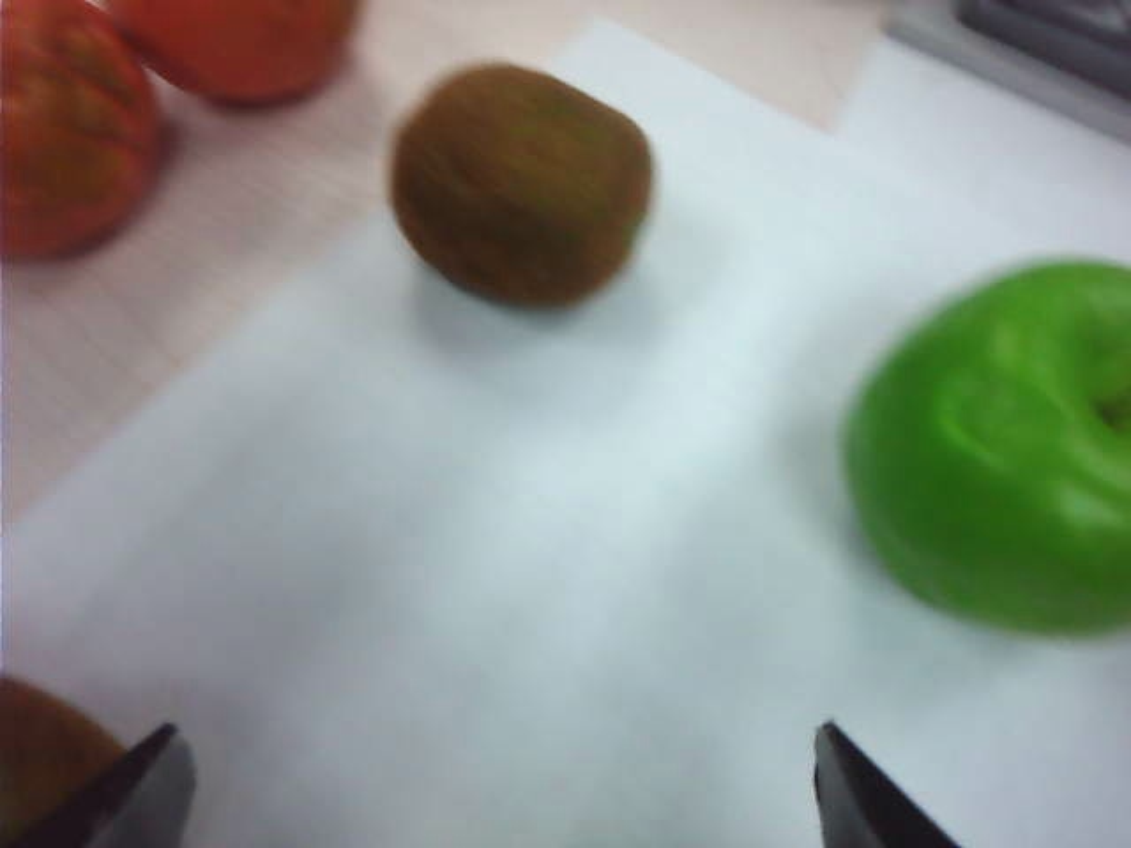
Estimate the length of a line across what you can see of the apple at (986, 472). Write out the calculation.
Real size ≈ 6.8 cm
Endpoints: (986, 283), (986, 624)
Size in pixels = 624 - 283 = 341 px
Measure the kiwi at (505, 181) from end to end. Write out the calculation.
Real size ≈ 6.6 cm
Endpoints: (396, 138), (637, 235)
Size in pixels = √((637 - 396)² + (235 - 138)²) = 260 px
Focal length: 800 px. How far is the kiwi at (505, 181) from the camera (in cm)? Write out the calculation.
Distance from the camera = focal length × real size / size in pixels = 800 × 6.6 / 260 = 20.3 cm
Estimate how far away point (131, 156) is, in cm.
21.4
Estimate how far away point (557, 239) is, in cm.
19.4
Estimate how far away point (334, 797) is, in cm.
17.5
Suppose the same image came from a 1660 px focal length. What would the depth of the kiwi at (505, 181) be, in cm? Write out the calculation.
Distance from the camera = focal length × real size / size in pixels = 1660 × 6.6 / 260 = 42.1 cm
